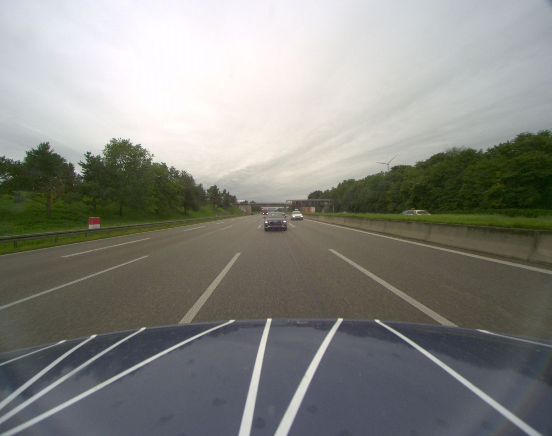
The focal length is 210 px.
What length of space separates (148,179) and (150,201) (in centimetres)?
450

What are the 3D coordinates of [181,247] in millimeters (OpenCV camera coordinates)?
(-4763, 1500, 10400)

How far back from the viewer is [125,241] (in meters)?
13.8

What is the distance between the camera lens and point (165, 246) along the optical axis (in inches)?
428

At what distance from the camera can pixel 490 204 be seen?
118 ft

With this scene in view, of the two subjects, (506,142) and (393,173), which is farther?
(393,173)

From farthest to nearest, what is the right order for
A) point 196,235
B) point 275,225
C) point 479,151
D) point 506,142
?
point 479,151 > point 506,142 > point 275,225 > point 196,235

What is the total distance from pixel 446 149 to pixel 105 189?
257ft

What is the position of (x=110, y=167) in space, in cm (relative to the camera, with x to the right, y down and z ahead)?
(-2509, -770, 3081)

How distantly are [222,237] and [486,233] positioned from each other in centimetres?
1261

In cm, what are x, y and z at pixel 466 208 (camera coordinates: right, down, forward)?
(3551, -186, 4049)

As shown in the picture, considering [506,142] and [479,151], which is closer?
[506,142]

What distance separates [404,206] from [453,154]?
1773cm

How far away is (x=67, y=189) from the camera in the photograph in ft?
72.7

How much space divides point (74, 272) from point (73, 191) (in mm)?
27394

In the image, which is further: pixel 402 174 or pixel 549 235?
pixel 402 174

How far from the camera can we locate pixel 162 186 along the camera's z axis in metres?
43.7

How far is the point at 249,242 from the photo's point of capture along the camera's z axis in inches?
450

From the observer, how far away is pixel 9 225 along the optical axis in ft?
59.8

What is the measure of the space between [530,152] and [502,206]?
9.40 meters

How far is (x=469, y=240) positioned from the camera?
734 cm

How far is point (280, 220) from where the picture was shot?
19.1 metres

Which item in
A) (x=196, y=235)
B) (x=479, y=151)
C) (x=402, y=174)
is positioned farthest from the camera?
(x=402, y=174)
